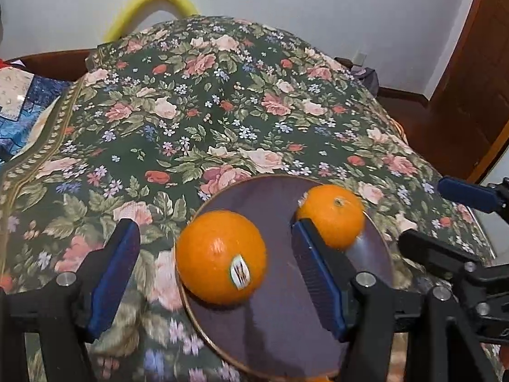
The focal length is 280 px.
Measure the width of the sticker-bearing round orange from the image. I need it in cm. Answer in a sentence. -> My estimate is 6.1 cm.
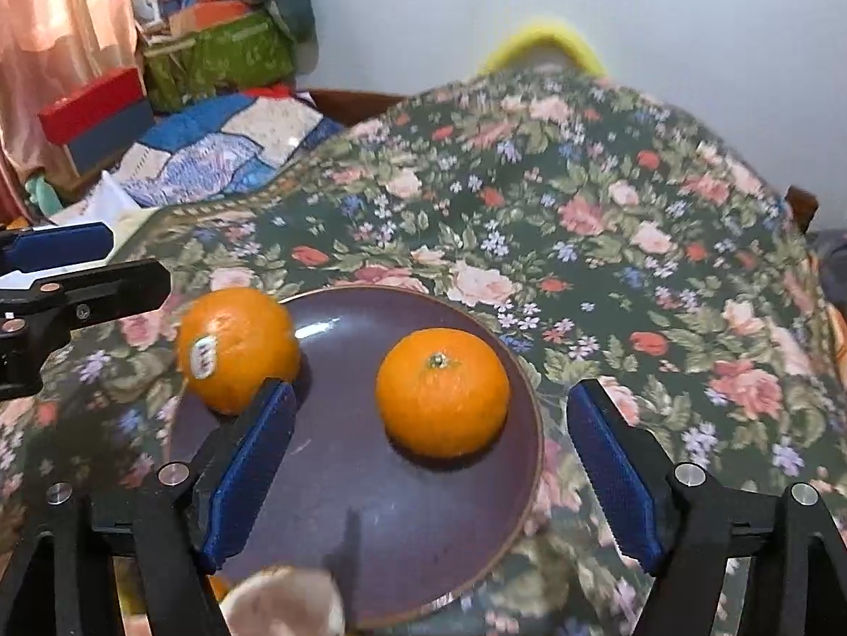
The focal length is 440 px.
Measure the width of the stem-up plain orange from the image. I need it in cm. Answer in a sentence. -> My estimate is 6.3 cm.
